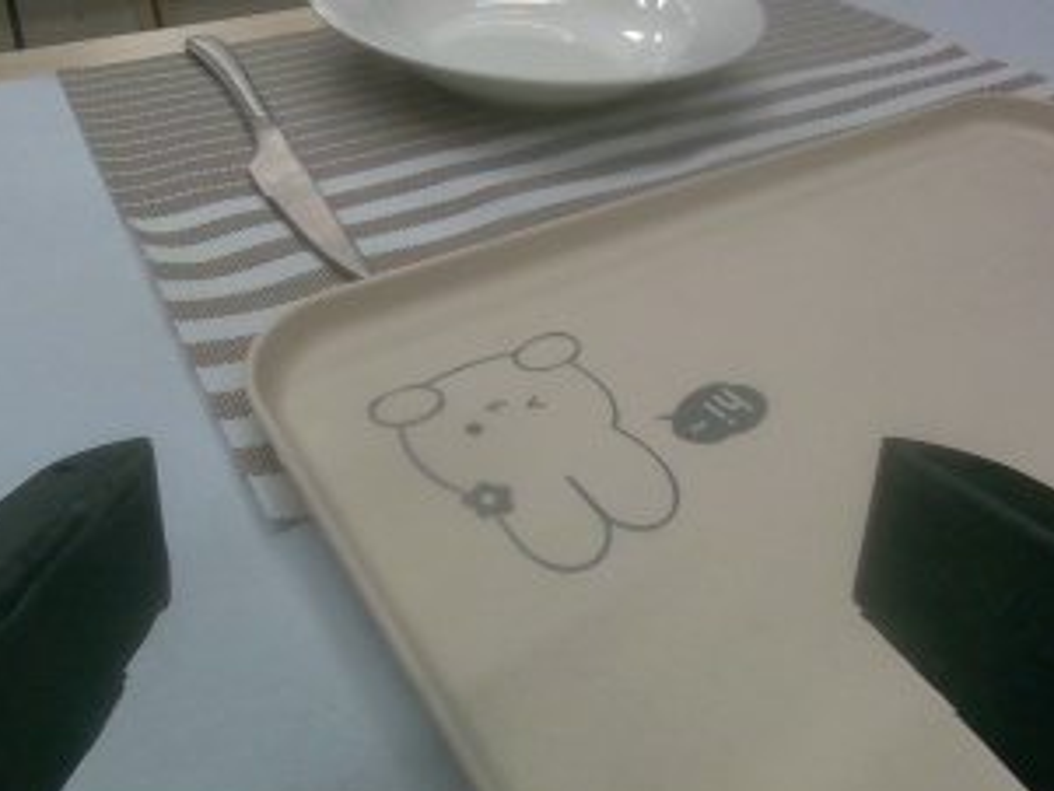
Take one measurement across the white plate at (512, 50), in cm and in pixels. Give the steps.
Real span ≈ 15.1 cm
Edges: (376, 52), (744, 52)
Apparent span = 744 - 376 = 368 px
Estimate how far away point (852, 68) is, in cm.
38.5
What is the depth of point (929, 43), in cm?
41.4
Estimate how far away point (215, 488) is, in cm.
18.9
